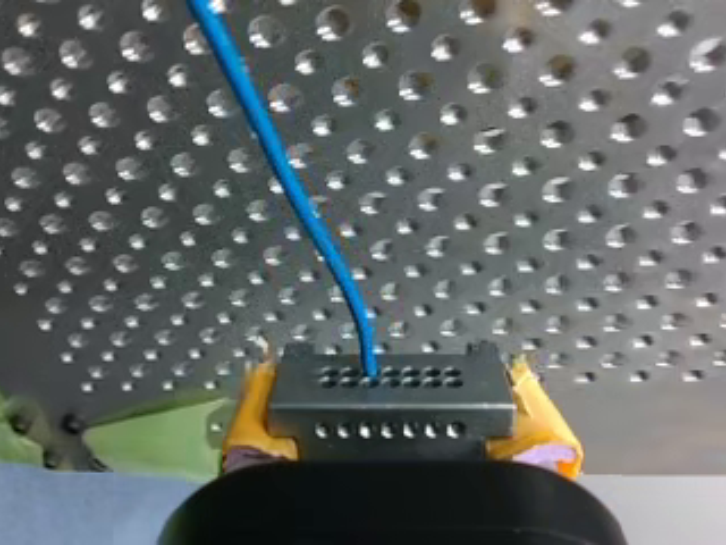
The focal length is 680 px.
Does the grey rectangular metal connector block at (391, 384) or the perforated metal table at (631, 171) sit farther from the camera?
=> the perforated metal table
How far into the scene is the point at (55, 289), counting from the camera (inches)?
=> 10.9in
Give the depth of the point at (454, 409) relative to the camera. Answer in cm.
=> 10.9cm
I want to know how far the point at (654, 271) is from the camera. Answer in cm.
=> 23.3cm
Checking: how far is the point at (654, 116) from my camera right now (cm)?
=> 19.8cm
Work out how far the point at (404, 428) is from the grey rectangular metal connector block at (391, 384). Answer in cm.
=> 0.9cm
